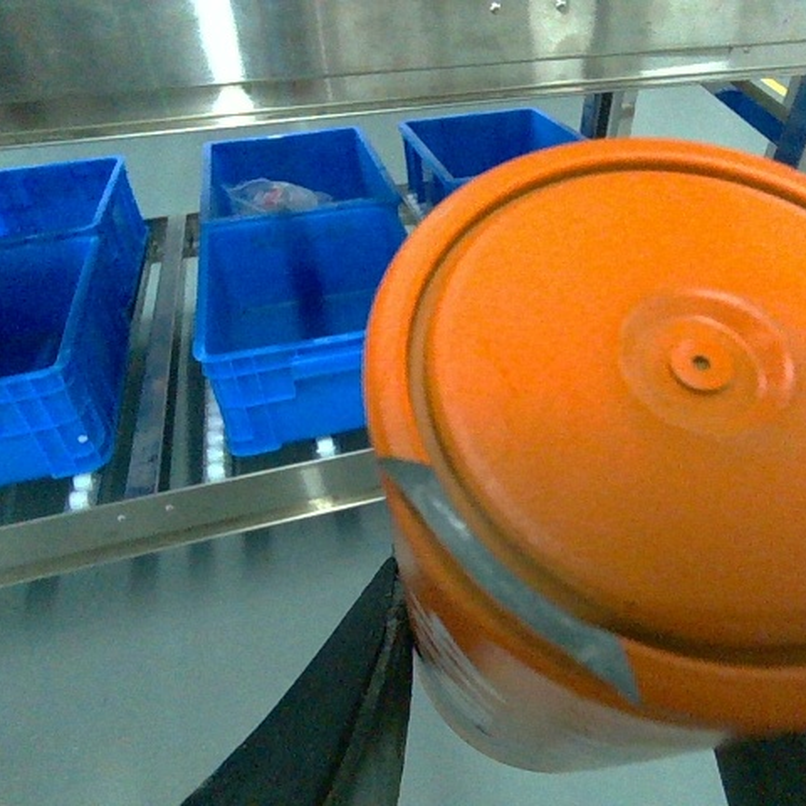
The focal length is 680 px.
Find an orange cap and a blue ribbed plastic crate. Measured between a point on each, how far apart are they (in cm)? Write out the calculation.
Orange cap: at (685, 395), depth ≈ 6.5 cm
Blue ribbed plastic crate: at (277, 393), depth ≈ 85.4 cm
Difference in the image plane ≈ 27.8 cm
Depth difference = 85.4 - 6.5 = 78.9 cm
Total distance = √(difference in the image plane² + depth difference²) = √(27.8² + 78.9²) = 83.7 cm
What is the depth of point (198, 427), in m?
0.988
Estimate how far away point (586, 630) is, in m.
0.066
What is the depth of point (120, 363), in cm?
103.9
